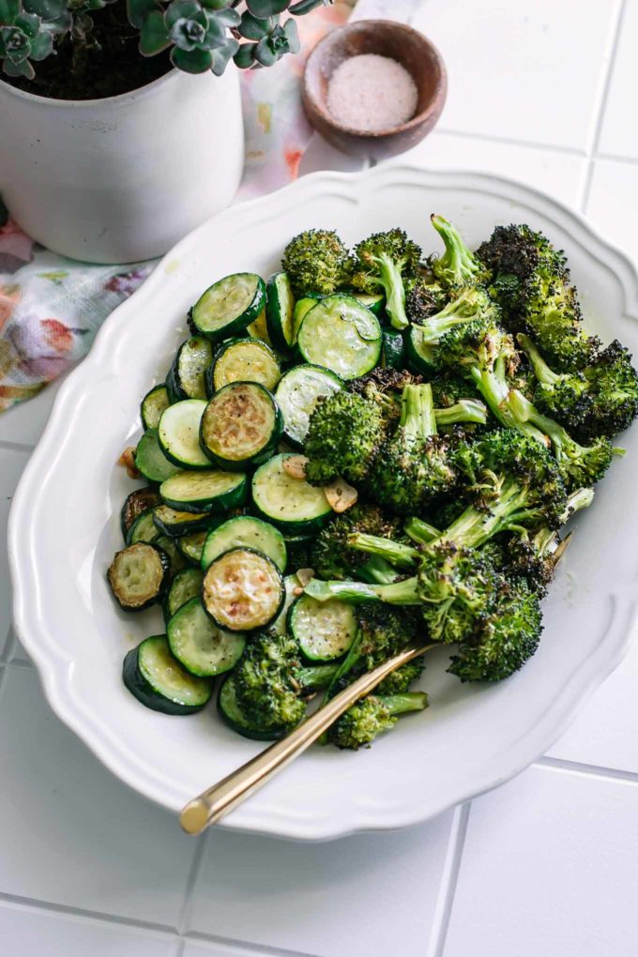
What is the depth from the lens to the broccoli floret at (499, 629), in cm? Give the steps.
Edge pixels: (533, 590), (463, 682)
True size across the view ~ 4.9 cm
Apparent size = sqrt((533 - 463)**2 + (682 - 590)**2) = 116 px
Focal length ~ 1870 px
Depth = focal length * true size / apparent size = 1870 * 4.9 / 116 = 79.0 cm
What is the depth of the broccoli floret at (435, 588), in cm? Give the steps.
Edge pixels: (314, 579), (471, 633)
True size across the view ~ 7.2 cm
Apparent size = sqrt((471 - 314)**2 + (633 - 579)**2) = 166 px
Depth = focal length * true size / apparent size = 1870 * 7.2 / 166 = 81.1 cm
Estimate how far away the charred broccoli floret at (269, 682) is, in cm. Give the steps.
Edge pixels: (268, 630), (268, 733)
True size across the view ~ 4.4 cm
Apparent size = 733 - 630 = 103 px
Depth = focal length * true size / apparent size = 1870 * 4.4 / 103 = 79.9 cm
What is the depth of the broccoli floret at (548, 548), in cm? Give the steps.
Edge pixels: (592, 487), (537, 593)
True size across the view ~ 5.3 cm
Apparent size = sqrt((592 - 537)**2 + (593 - 487)**2) = 119 px
Depth = focal length * true size / apparent size = 1870 * 5.3 / 119 = 83.3 cm
